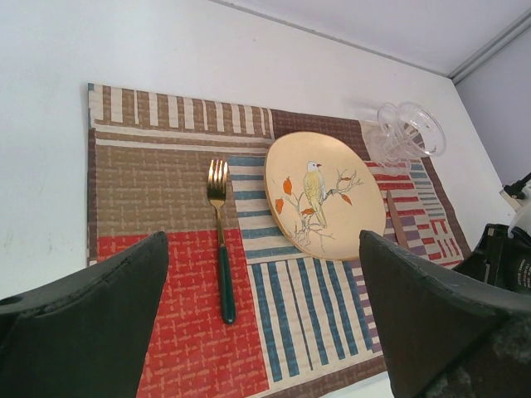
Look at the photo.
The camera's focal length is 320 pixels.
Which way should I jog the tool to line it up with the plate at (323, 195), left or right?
Hmm, right.
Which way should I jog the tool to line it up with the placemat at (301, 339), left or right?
Hmm, right.
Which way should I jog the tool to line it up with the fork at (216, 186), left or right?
Hmm, left.
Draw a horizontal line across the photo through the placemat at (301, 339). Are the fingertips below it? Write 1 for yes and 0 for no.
0.
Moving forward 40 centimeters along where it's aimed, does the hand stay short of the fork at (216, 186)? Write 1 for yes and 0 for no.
0
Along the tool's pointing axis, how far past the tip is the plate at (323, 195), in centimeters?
The plate at (323, 195): 22.2 centimeters.
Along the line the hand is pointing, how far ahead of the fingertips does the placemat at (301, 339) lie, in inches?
1.2 inches more.
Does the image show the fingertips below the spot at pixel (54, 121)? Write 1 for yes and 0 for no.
1.
